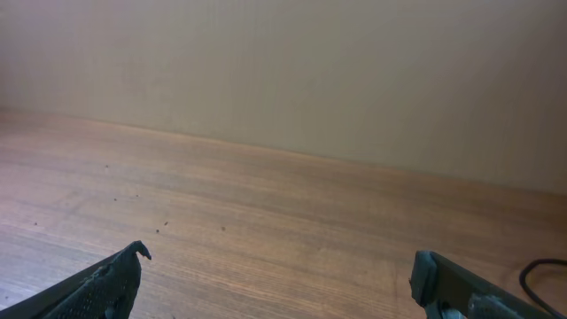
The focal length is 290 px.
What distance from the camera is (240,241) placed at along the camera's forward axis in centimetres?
37.5

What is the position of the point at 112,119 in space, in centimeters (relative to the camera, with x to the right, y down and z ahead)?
(-43.4, -10.2, 73.5)

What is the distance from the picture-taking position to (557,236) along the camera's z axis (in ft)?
1.410

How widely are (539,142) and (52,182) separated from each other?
2.810 feet

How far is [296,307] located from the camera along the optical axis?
294 millimetres

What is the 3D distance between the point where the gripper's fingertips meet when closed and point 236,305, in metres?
0.230

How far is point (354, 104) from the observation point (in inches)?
22.70

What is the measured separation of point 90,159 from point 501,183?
808 mm

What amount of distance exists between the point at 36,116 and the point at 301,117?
0.691 meters

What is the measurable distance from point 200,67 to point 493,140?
60.6 cm

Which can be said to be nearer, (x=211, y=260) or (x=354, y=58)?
(x=211, y=260)

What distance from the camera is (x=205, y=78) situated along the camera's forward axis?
0.630 m

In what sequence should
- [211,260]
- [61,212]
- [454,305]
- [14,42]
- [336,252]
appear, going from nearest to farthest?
1. [454,305]
2. [211,260]
3. [336,252]
4. [61,212]
5. [14,42]

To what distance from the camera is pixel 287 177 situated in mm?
536

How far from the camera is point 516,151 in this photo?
0.539 metres

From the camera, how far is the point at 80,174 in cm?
49.6

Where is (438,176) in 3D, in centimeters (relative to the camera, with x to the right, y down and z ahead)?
(32.2, 3.6, 58.1)

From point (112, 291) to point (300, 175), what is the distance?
0.475m

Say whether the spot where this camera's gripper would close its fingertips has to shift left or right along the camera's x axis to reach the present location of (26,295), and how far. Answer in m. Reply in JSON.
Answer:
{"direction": "left", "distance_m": 0.253}

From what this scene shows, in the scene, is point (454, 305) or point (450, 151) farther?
point (450, 151)

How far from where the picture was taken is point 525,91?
497 mm

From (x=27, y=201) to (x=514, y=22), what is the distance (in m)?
0.805

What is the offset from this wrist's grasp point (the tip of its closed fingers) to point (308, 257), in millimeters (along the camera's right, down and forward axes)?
(35, 88, 264)

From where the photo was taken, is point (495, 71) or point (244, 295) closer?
point (244, 295)

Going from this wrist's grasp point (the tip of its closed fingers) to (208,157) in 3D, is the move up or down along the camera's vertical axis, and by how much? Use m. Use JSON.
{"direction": "up", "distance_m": 0.038}

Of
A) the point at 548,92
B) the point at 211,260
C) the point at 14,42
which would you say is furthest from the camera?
the point at 14,42

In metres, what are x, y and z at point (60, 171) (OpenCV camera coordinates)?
(-0.387, 0.022, 0.501)
